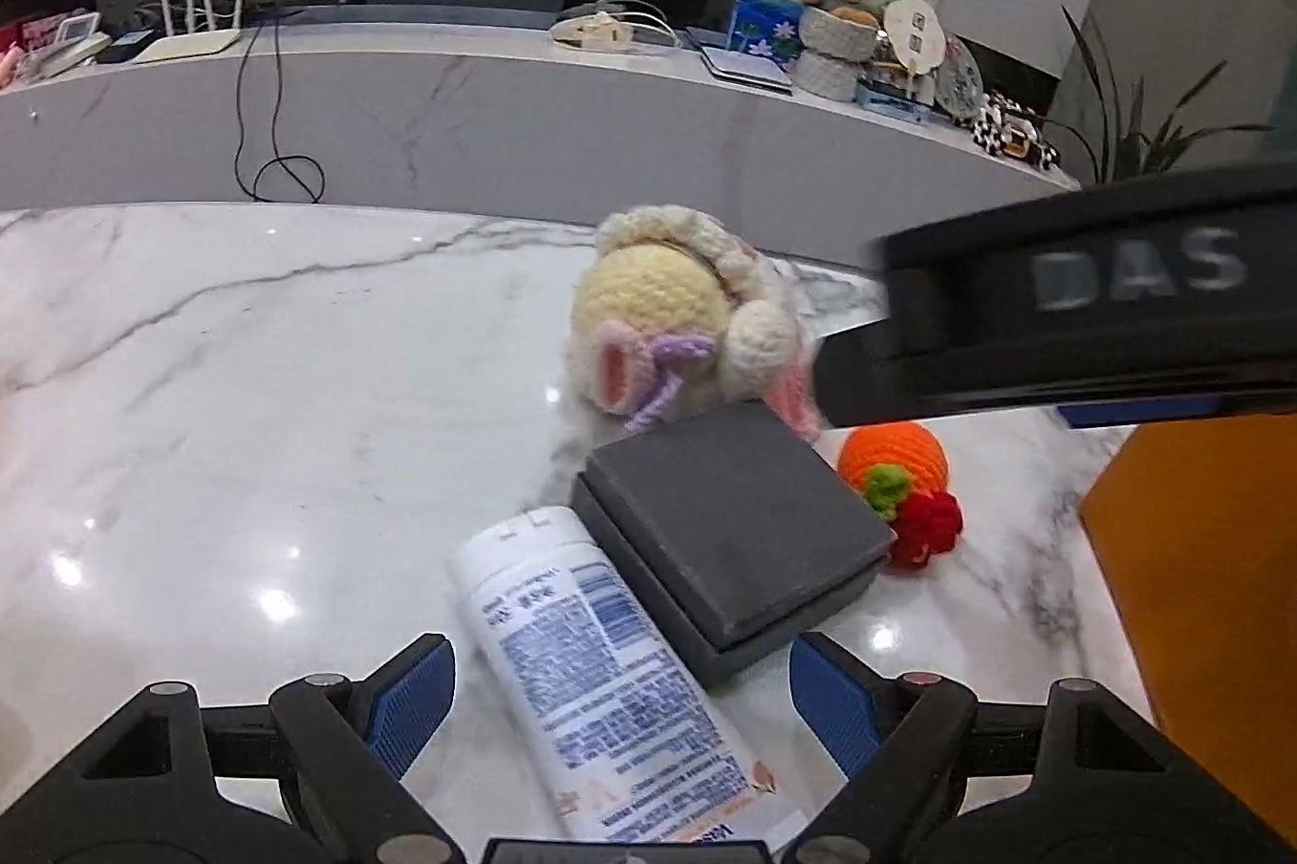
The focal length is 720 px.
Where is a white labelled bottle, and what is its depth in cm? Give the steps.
Pixel: (596, 669)
Endpoints: (533, 763), (676, 654)
Apparent size = √((676 − 533)² + (763 − 654)²) = 180 px
True size ≈ 4.5 cm
Depth = focal length × true size / apparent size = 720 × 4.5 / 180 = 18.0 cm
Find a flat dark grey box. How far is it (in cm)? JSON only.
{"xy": [730, 540], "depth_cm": 19.6}
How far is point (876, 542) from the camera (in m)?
0.205
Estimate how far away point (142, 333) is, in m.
0.266
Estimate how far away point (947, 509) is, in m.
0.228
